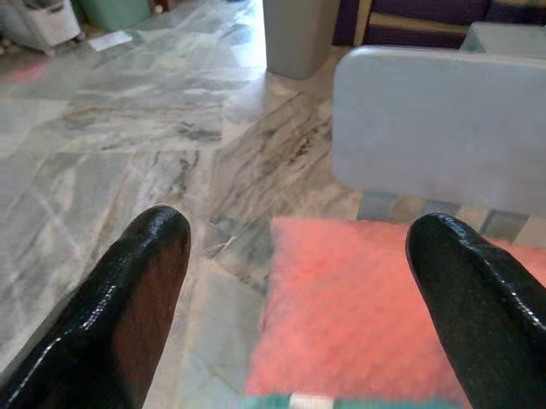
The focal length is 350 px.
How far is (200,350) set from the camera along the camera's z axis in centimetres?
82.0

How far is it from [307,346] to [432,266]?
1.036 ft

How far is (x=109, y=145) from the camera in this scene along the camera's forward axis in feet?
4.228

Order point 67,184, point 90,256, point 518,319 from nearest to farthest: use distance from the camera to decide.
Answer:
point 518,319, point 90,256, point 67,184

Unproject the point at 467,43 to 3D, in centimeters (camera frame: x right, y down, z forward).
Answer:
(73.9, -63.2, 134.9)

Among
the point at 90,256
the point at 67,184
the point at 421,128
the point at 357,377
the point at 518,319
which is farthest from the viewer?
the point at 67,184

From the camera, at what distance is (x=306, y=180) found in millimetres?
1178

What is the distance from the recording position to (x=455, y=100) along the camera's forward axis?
1.362ft

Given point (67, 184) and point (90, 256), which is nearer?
point (90, 256)

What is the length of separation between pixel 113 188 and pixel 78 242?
218 mm

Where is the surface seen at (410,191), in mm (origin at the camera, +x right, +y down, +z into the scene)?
(190, -19, 497)

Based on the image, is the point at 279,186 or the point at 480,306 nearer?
the point at 480,306

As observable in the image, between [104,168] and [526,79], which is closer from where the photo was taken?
[526,79]

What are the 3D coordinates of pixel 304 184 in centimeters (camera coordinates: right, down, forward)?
(9.0, -6.7, 116.6)

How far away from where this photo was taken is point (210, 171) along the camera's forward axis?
120.2cm

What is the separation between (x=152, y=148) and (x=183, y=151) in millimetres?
120

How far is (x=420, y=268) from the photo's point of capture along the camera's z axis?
0.321 ft

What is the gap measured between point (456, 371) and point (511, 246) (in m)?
0.452

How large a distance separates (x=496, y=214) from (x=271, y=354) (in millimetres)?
374

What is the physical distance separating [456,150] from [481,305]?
0.434 m

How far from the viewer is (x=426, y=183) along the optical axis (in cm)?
48.5

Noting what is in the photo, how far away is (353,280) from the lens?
414 mm

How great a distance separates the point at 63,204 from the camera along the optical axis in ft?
3.598
